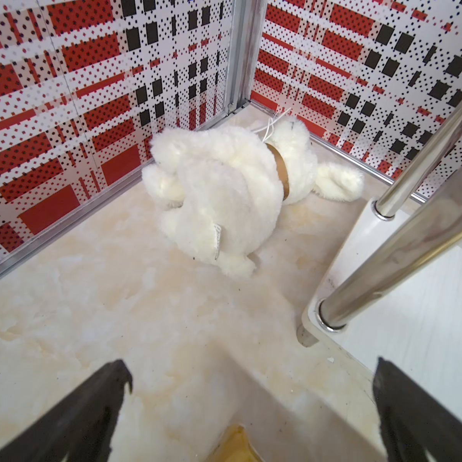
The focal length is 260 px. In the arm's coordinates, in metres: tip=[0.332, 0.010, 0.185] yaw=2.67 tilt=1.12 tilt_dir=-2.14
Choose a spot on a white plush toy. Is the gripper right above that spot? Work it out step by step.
White plush toy: at (225, 192)
Where the gripper would land: (206, 412)
Error right in the image: about -0.005 m (measured in the arm's xy plane; from this camera angle, the point appears right of the landing spot)
Error up in the image: about 0.152 m
Image right, in the arm's axes = (cos(yaw), sin(yaw)) = (cos(2.67), sin(2.67)) = (-0.891, 0.454)
Image up, in the arm's axes = (-sin(yaw), cos(yaw)) = (-0.454, -0.891)
Move = error right * image right + error up * image up = -0.005 * (-0.891, 0.454) + 0.152 * (-0.454, -0.891) = (-0.065, -0.138) m
Goal = tip + move = (0.332, 0.010) + (-0.065, -0.138) = (0.267, -0.128) m
Distance to move = sqrt((-0.065)^2 + (-0.138)^2) = 0.153 m
Lined up (within 0.02 m)? 0.153 >= 0.02, so no
